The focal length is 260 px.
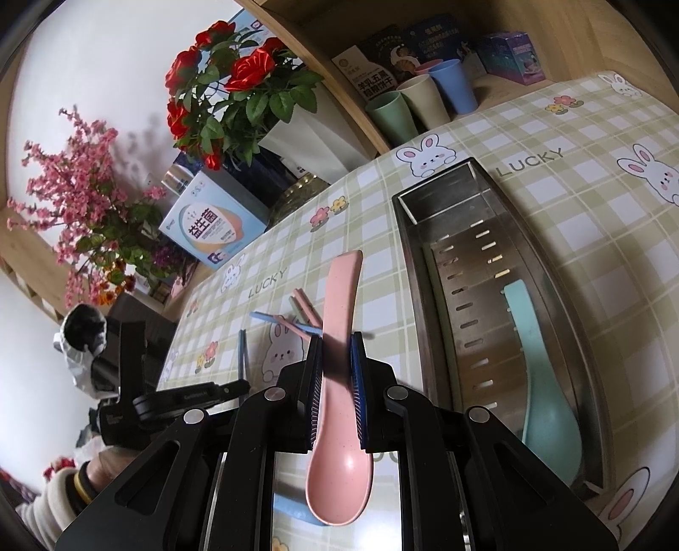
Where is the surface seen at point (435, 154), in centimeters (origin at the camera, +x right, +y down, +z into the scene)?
(14.2, -18.1, 32.2)

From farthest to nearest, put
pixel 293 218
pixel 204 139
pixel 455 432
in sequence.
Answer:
pixel 293 218 → pixel 204 139 → pixel 455 432

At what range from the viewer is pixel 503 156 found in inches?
9.26

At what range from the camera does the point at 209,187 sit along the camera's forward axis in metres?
0.55

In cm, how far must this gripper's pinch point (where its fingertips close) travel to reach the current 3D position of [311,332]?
13.9

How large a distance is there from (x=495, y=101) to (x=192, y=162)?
75.8 centimetres

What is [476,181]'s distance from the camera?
0.22 meters

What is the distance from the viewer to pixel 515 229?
0.15 meters

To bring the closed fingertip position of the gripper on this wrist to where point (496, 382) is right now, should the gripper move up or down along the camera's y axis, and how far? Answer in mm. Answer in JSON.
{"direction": "down", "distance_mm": 28}

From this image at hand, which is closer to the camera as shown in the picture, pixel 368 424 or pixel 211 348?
pixel 368 424

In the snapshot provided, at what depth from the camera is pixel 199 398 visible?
19.0 centimetres

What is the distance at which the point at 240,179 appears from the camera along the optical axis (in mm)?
659

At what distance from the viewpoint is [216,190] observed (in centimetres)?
55.8

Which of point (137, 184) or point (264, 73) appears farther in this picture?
point (137, 184)

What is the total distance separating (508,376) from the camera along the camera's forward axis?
0.13 m

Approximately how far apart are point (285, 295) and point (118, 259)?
1107 mm

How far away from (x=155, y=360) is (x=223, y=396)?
712 mm

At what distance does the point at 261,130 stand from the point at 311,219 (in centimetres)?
17.9

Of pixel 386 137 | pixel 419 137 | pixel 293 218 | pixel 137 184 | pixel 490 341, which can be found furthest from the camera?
pixel 137 184

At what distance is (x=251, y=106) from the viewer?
0.31 m

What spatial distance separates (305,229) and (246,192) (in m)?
0.30

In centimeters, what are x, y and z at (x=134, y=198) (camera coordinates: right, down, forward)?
(-90.1, -37.6, 88.4)

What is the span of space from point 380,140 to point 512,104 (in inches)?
9.41

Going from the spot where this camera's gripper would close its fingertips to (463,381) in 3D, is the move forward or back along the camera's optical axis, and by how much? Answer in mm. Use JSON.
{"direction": "forward", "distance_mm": 23}

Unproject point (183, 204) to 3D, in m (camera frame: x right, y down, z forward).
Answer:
(-0.399, -0.202, 0.586)

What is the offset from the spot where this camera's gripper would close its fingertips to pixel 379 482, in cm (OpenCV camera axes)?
(3.0, 10.4, 1.3)

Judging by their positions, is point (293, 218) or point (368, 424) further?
point (293, 218)
